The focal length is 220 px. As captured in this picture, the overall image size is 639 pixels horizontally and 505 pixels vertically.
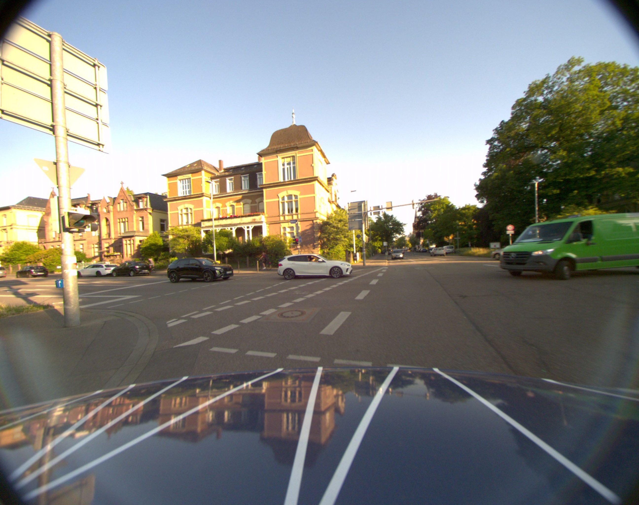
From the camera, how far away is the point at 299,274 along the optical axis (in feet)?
41.4

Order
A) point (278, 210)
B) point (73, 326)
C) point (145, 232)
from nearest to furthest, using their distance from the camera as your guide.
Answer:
point (73, 326) < point (278, 210) < point (145, 232)

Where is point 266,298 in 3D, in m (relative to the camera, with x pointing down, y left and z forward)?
(1.63, 2.07, 8.50)

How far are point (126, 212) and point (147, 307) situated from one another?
4182 cm

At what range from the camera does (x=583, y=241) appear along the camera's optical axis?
7.91 meters

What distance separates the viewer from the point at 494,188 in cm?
3616

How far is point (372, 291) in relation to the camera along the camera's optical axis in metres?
8.79

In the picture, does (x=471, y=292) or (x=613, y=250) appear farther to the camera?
(x=613, y=250)

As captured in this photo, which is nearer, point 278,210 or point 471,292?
point 471,292

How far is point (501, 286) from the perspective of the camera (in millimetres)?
8325

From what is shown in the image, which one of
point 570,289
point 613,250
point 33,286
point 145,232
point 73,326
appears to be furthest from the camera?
point 145,232

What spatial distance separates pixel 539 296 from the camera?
6616 mm

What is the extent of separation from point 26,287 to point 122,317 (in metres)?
19.2

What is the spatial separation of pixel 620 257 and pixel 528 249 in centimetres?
283

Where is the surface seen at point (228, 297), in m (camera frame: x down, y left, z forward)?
(1.72, 3.72, 9.07)

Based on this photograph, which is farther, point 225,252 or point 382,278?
point 225,252

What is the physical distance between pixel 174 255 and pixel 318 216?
2309cm

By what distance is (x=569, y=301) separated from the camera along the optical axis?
231 inches

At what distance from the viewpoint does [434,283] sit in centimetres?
966

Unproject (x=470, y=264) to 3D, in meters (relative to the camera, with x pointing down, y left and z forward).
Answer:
(0.73, -11.80, 17.76)

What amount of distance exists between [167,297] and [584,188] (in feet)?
160

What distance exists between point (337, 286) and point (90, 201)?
5567 centimetres

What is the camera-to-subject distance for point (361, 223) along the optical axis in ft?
74.3
